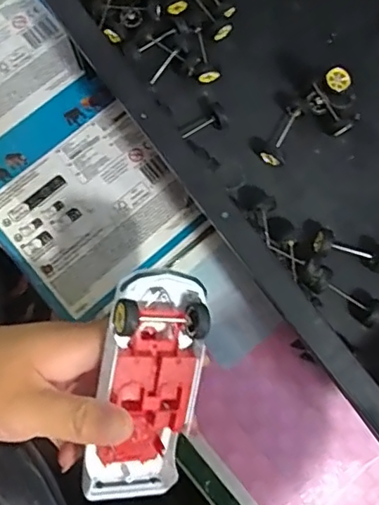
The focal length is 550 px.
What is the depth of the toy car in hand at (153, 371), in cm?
31.1
